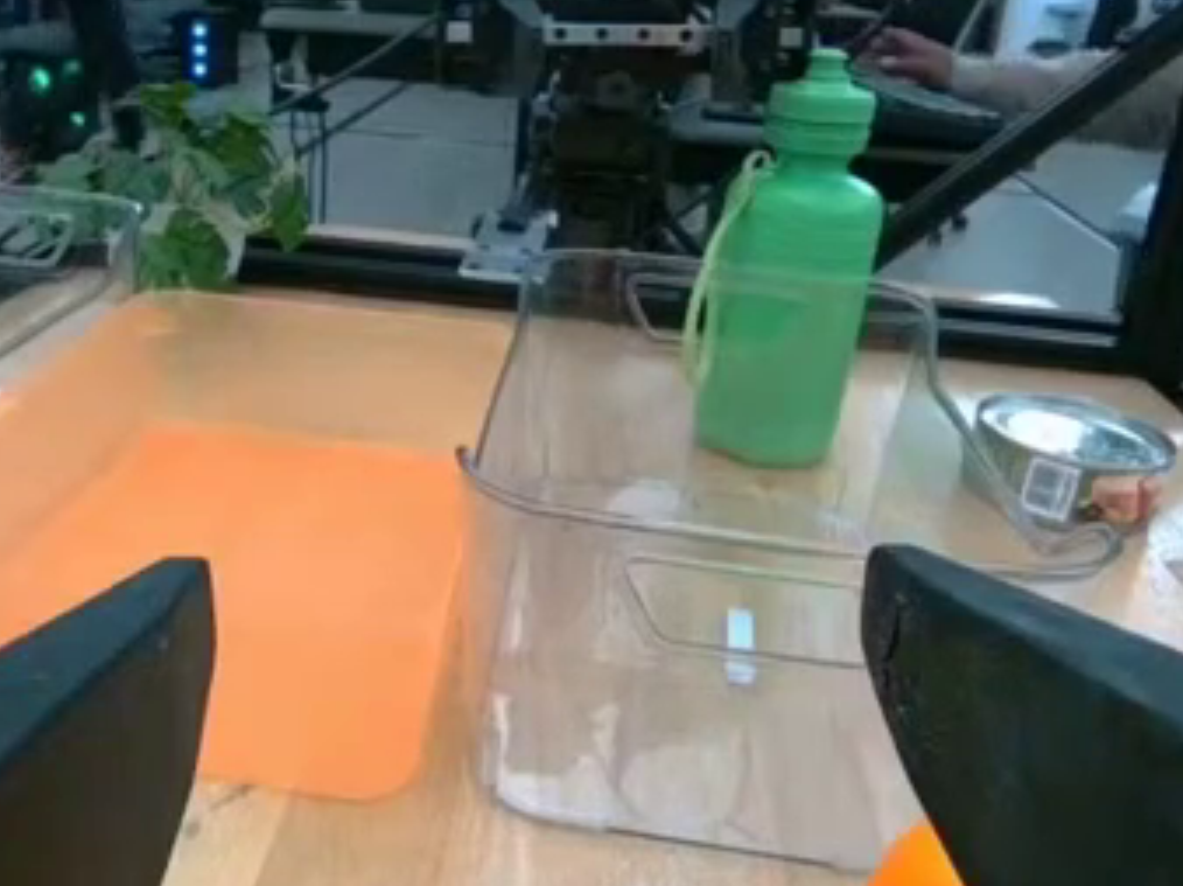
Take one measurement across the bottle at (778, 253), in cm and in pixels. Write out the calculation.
Real span ≈ 7.1 cm
Edge pixels: (715, 238), (868, 276)
Apparent span = sqrt((868 - 715)^2 + (276 - 238)^2) = 158 px
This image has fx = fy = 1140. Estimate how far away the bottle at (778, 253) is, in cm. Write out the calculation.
Distance = focal length * real span / apparent span = 1140 * 7.1 / 158 = 51.2 cm
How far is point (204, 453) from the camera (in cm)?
54.0
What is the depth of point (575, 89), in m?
0.564
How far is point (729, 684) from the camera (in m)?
0.314
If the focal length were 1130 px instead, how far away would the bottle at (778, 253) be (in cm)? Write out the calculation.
Distance = focal length * real span / apparent span = 1130 * 7.1 / 158 = 50.8 cm
